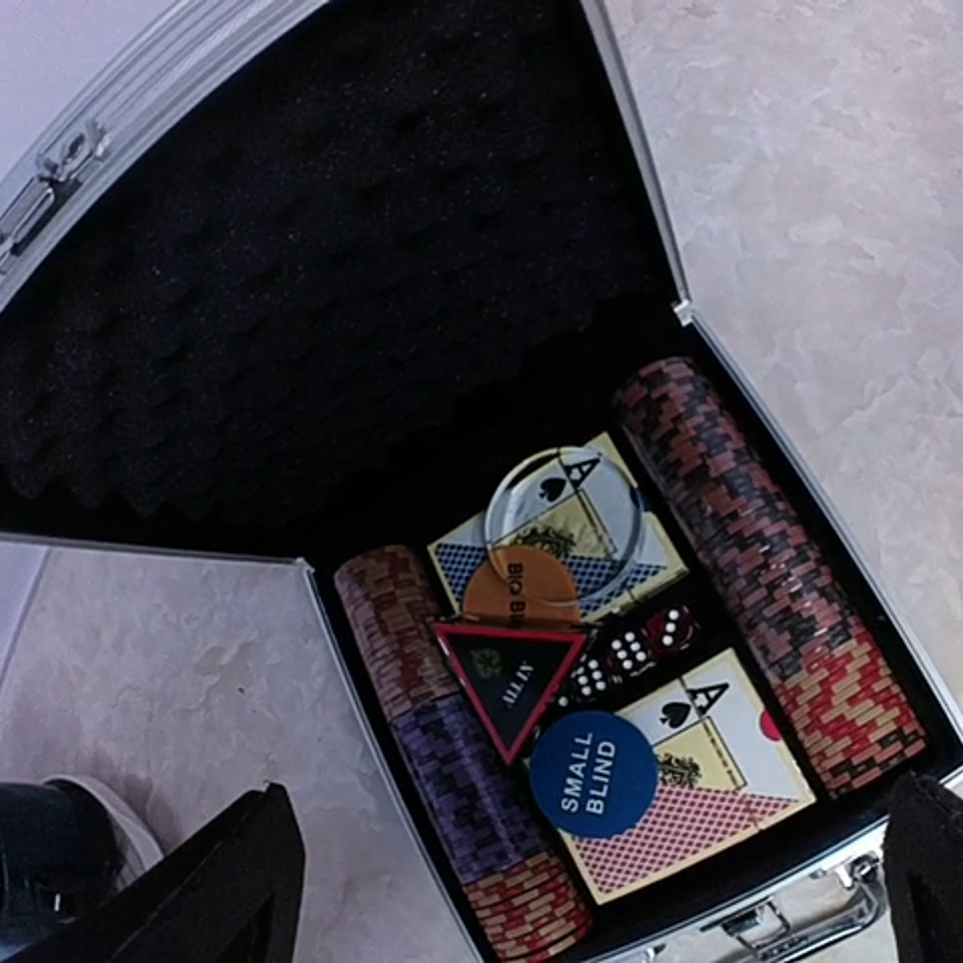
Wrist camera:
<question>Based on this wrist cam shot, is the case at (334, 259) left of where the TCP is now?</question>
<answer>Yes.</answer>
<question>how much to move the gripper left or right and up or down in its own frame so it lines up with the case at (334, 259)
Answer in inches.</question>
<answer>Left 2.5 inches; up 2.5 inches.</answer>
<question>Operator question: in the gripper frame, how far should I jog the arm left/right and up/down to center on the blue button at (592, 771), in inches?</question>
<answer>Right 0.1 inches; down 4.5 inches.</answer>
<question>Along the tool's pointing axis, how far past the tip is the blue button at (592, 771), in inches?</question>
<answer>4.3 inches.</answer>
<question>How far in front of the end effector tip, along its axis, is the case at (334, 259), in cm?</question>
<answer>11.4 centimetres.</answer>
